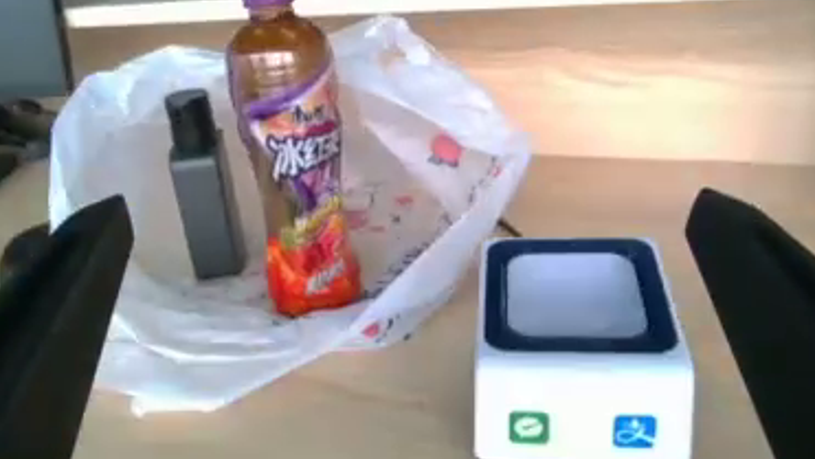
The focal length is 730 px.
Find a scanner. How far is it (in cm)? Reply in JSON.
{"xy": [581, 374], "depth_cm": 32.9}
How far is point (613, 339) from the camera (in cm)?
34.0
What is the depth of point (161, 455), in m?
0.39
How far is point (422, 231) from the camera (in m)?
0.58
